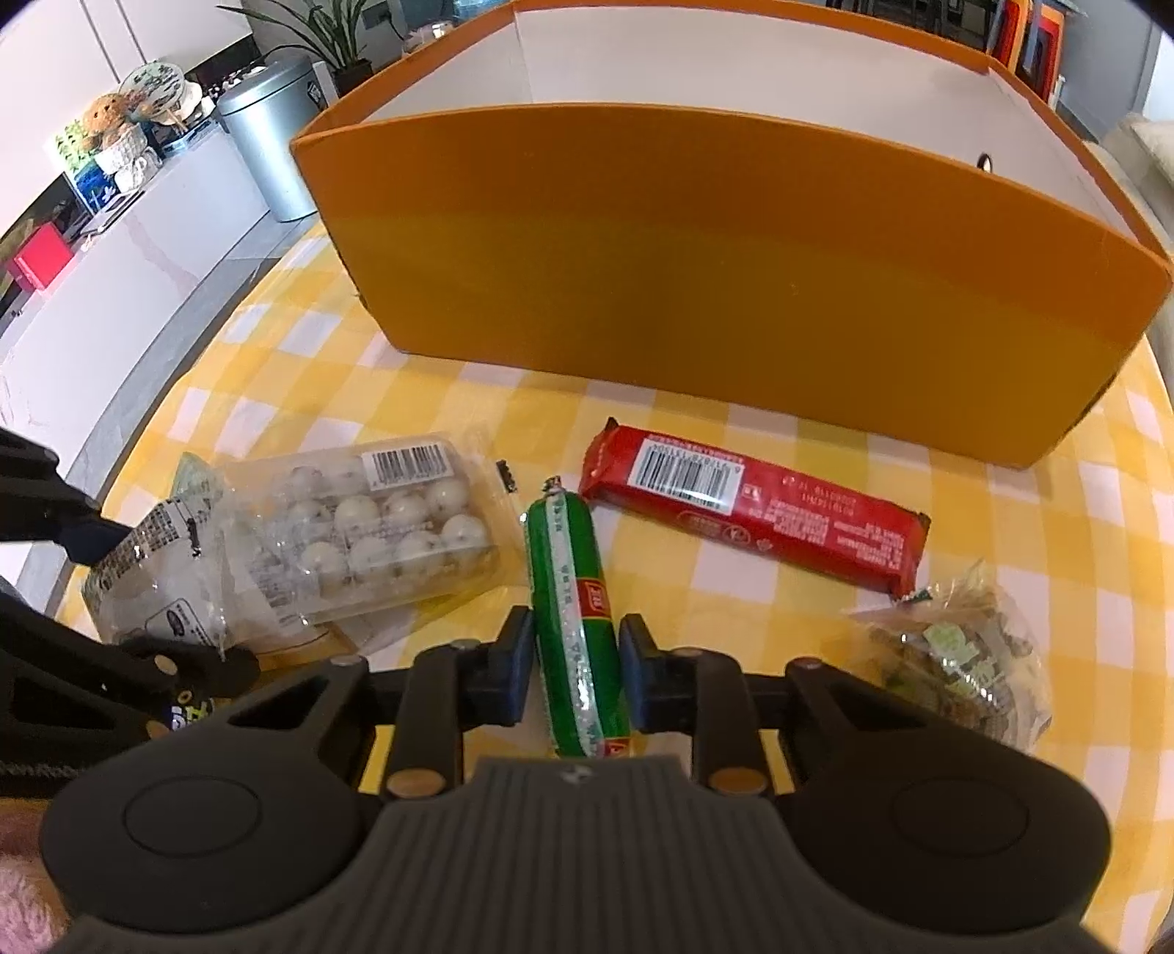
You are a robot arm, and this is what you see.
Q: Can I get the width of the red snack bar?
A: 2.8 cm.
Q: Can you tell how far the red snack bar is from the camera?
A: 16.1 cm.
